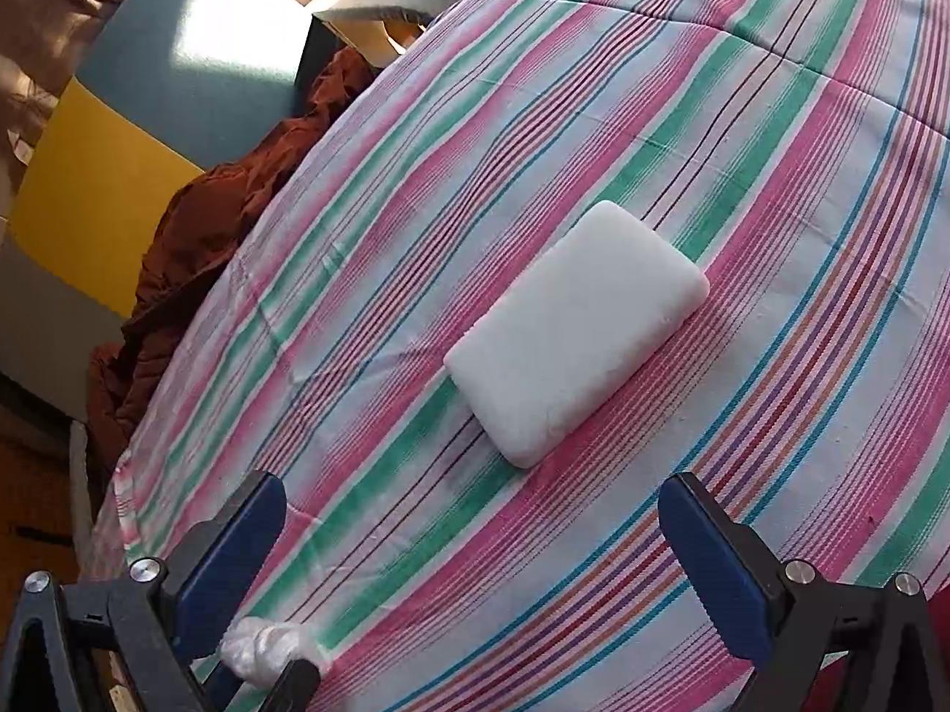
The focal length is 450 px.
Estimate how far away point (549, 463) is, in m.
0.165
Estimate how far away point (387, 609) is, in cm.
18.0
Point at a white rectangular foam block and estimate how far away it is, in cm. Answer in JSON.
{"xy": [576, 333], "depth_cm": 15.7}
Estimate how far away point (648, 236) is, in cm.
15.2
